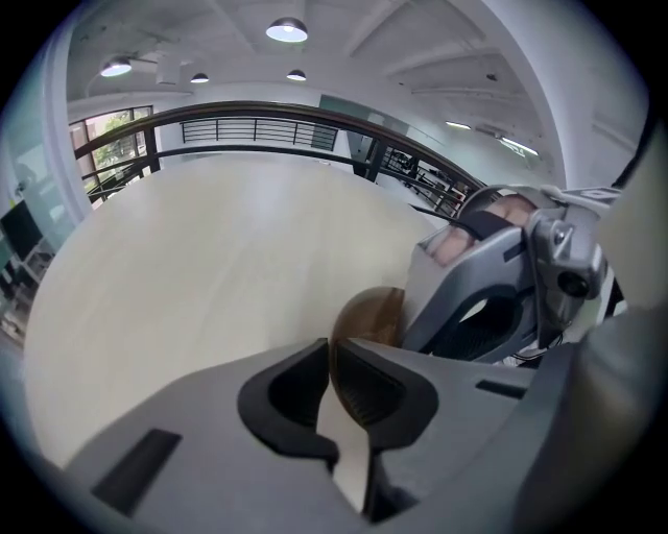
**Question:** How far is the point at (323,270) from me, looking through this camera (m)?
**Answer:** 0.203 m

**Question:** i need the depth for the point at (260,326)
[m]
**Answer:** 0.139 m

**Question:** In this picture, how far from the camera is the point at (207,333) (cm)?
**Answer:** 11.9 cm

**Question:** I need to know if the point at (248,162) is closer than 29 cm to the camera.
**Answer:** No

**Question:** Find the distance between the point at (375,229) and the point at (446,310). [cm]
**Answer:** 25.0 cm

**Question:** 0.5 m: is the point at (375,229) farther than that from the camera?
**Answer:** No

